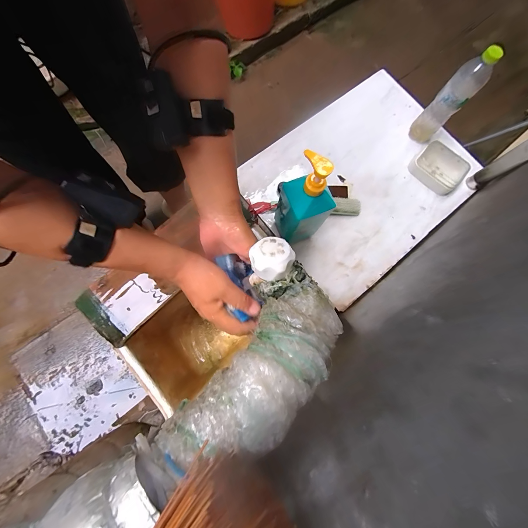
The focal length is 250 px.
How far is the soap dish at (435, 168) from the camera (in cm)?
67.5
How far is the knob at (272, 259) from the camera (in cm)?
25.0
